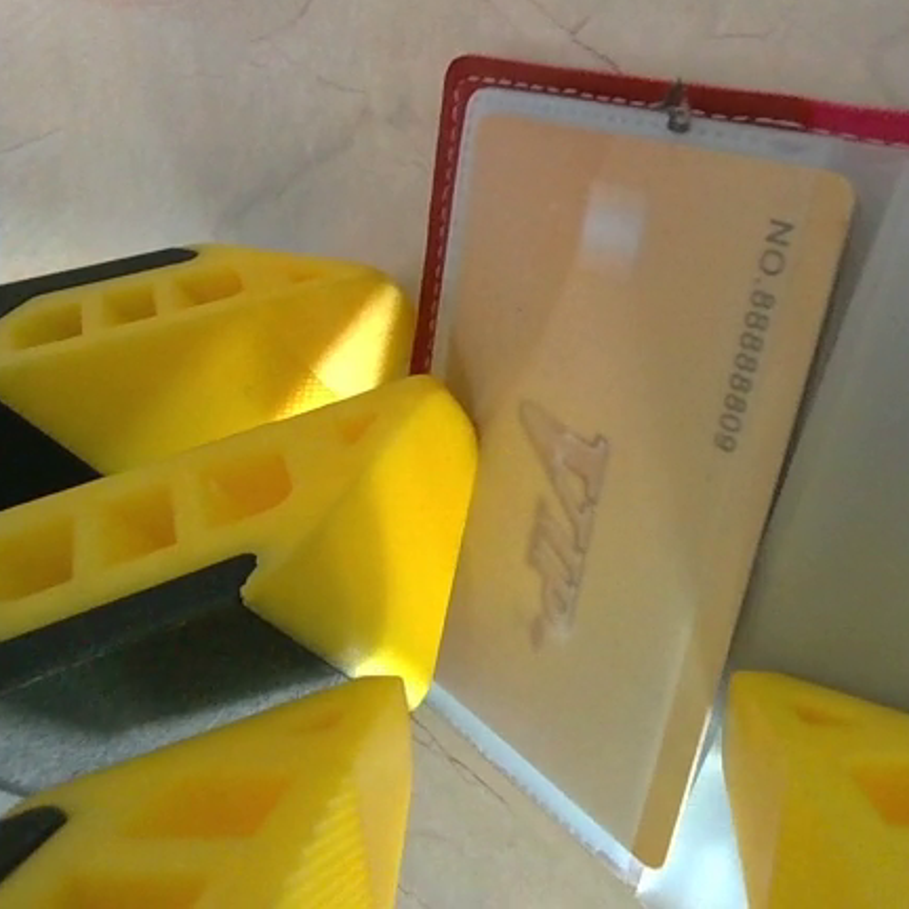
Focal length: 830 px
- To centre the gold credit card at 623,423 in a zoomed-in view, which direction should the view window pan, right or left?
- right
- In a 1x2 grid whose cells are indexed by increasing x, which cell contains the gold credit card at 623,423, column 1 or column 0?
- column 1
